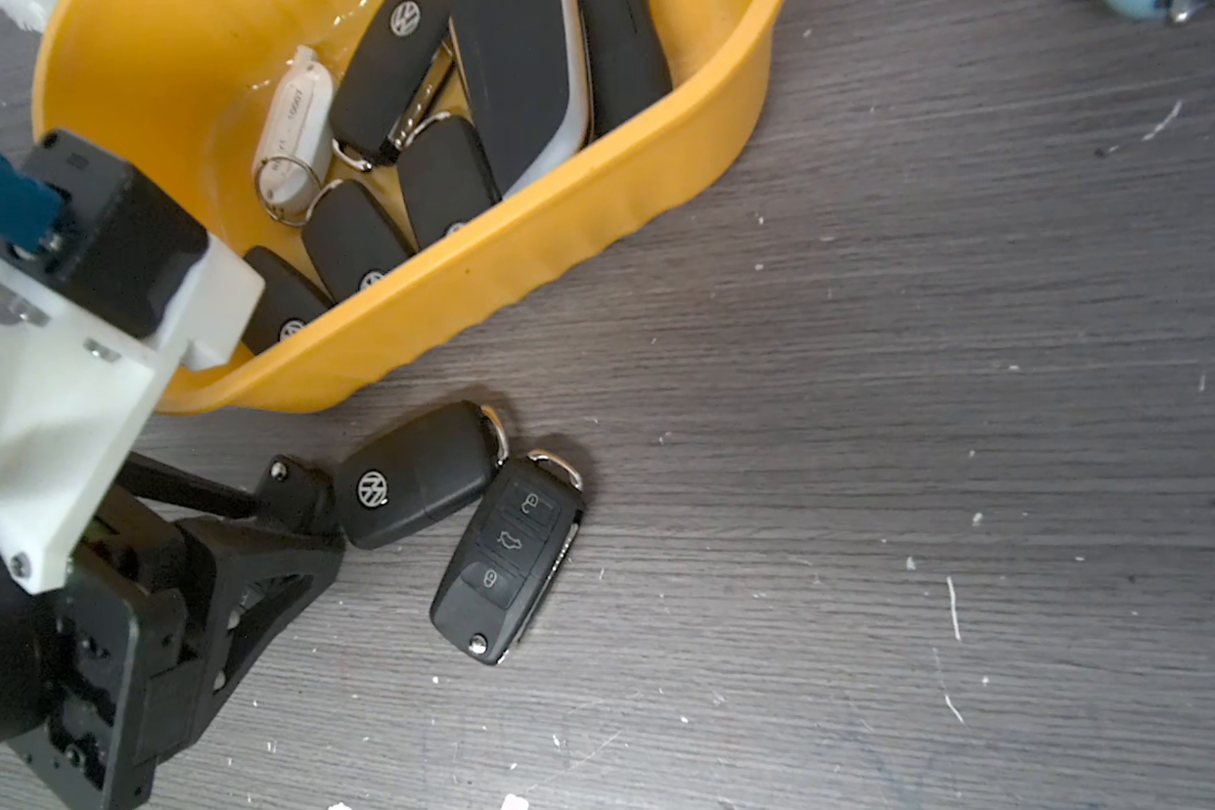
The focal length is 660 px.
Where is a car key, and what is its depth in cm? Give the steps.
Position in the image: (418, 487)
Opposite edges: (393, 429), (440, 520)
Span in the image = sqrt((440 - 393)^2 + (520 - 429)^2) = 102 px
Real span: about 3.6 cm
Distance = focal length * real span / span in the image = 660 * 3.6 / 102 = 23.3 cm
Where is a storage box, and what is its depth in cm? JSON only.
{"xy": [594, 202], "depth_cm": 18.2}
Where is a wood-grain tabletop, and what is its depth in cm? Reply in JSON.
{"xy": [999, 413], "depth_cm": 18.7}
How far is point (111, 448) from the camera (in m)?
0.151
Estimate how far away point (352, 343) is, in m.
0.197
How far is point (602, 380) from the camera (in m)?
0.228
